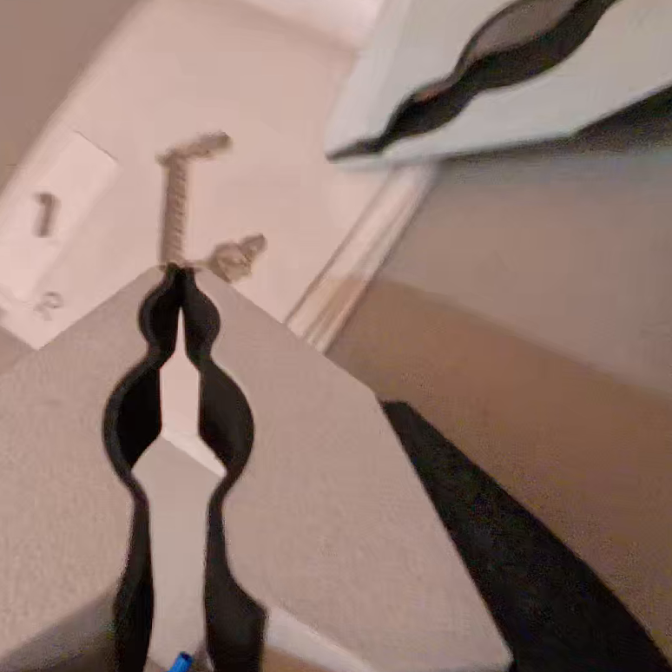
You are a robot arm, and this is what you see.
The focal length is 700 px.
The distance from the camera to point (476, 27) comes out to 6.6 in.
The image puts point (3, 233) at a depth of 9.1 in.
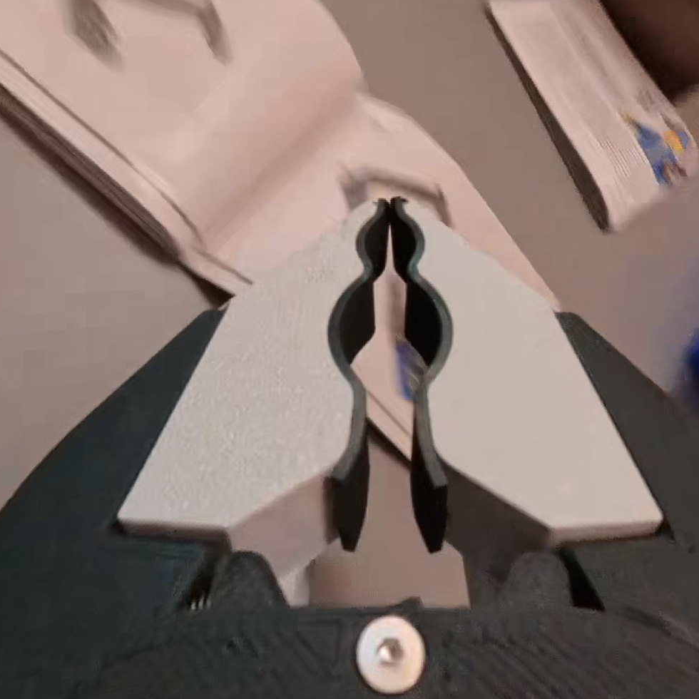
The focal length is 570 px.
The distance from the camera to point (88, 511) comes out to 2.8 in.
The image puts point (424, 232) at a depth of 4.4 in.
